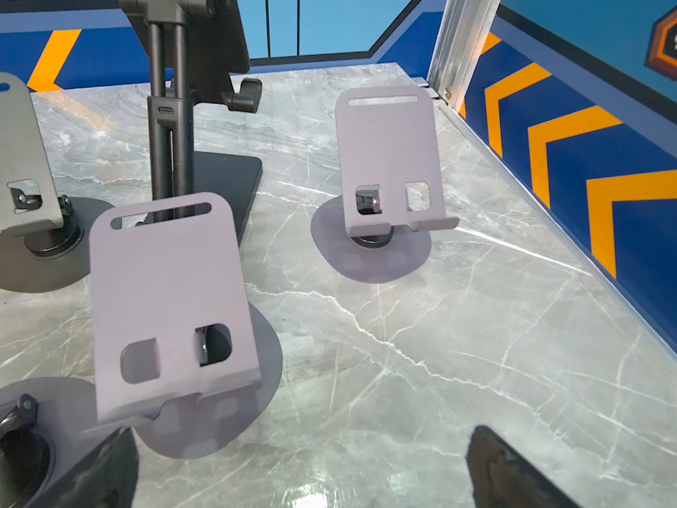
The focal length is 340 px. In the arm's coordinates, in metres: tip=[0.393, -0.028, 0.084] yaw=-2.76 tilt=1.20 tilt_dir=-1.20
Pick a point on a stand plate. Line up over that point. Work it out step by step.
Stand plate: pixel (15, 270)
Where the gripper would land: (301, 493)
Error right in the picture ~ -0.189 m
Error up in the picture ~ 0.111 m
Picture right, in the arm's axes = (cos(yaw), sin(yaw)) = (cos(-2.76), sin(-2.76)) = (-0.928, -0.372)
Picture up, in the arm's axes = (-sin(yaw), cos(yaw)) = (0.372, -0.928)
Move = error right * picture right + error up * picture up = -0.189 * (-0.928, -0.372) + 0.111 * (0.372, -0.928) = (0.217, -0.033) m
New position = tip + move = (0.393, -0.028) + (0.217, -0.033) = (0.610, -0.061) m
Length of the move = sqrt(0.217**2 + (-0.033)**2) = 0.219 m
Lined up before the move (within 0.02 m)? 0.219 >= 0.02, so no
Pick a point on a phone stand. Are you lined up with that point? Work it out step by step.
Phone stand: pixel (371, 227)
Where the gripper would land: (301, 493)
Error right in the picture ~ 0.037 m
Error up in the picture ~ 0.111 m
Picture right, in the arm's axes = (cos(yaw), sin(yaw)) = (cos(-2.76), sin(-2.76)) = (-0.928, -0.372)
Picture up, in the arm's axes = (-sin(yaw), cos(yaw)) = (0.372, -0.928)
Move = error right * picture right + error up * picture up = 0.037 * (-0.928, -0.372) + 0.111 * (0.372, -0.928) = (0.007, -0.117) m
New position = tip + move = (0.393, -0.028) + (0.007, -0.117) = (0.400, -0.145) m
Length of the move = sqrt(0.007**2 + (-0.117)**2) = 0.117 m
Lined up (within 0.02 m)? 0.117 >= 0.02, so no
